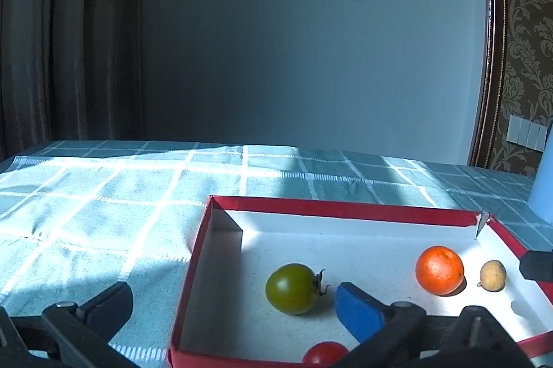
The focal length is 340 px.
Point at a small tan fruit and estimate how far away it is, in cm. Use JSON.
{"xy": [493, 276], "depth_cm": 22.9}
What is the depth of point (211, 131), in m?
1.225
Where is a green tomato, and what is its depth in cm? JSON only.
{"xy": [292, 288], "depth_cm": 21.0}
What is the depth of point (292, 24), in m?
0.993
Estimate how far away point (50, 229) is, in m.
0.301
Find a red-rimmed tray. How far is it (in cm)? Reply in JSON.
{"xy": [195, 261], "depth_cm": 23.3}
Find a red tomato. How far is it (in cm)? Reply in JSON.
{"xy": [326, 353], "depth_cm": 16.2}
